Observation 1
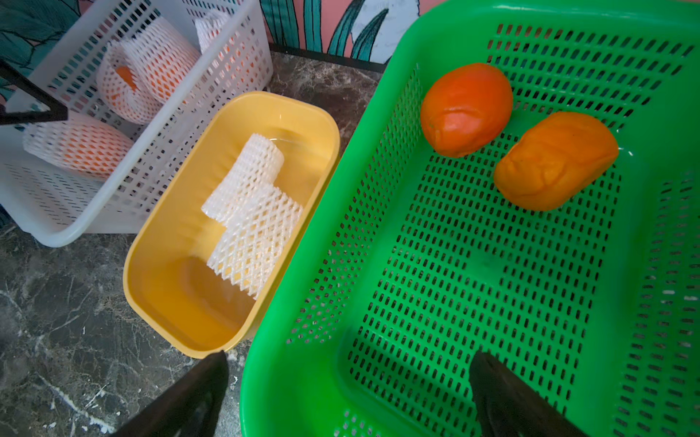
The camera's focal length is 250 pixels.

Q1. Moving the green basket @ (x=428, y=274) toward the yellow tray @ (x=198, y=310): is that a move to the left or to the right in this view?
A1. left

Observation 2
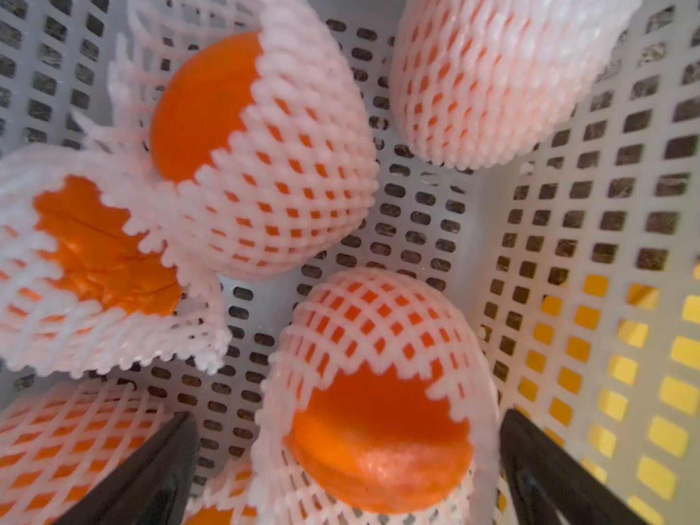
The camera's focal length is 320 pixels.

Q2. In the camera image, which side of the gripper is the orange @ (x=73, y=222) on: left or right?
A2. left

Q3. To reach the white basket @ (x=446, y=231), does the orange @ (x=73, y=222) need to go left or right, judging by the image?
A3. right

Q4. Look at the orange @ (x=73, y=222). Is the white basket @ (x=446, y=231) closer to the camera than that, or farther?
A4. farther

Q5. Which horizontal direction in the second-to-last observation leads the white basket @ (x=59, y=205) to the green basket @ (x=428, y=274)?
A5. right

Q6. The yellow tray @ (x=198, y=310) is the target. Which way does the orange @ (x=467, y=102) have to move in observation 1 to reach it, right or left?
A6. left

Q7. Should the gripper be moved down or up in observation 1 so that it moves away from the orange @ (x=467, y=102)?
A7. down

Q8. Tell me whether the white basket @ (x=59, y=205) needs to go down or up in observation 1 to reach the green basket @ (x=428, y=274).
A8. down

